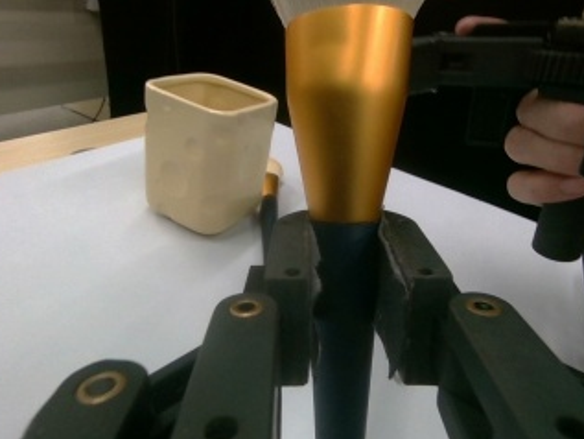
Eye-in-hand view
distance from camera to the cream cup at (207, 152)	289 millimeters
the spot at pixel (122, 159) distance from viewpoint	417 millimeters
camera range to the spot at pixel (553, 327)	321 millimeters
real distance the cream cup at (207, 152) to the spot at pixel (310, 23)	224 millimeters
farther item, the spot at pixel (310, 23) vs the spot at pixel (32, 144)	the spot at pixel (32, 144)
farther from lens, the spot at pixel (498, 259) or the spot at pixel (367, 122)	the spot at pixel (498, 259)
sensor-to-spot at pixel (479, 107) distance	187 millimeters
